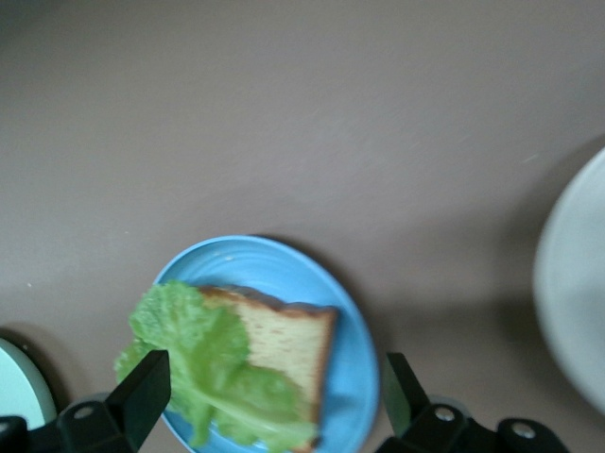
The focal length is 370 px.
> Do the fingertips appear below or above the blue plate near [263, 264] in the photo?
below
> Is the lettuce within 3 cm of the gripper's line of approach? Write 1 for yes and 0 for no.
0
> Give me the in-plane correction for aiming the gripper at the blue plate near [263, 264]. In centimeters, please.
left by 2.0, then up by 1.7
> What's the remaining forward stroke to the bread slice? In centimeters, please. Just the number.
10.2
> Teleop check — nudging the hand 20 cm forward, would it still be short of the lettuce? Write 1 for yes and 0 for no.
0
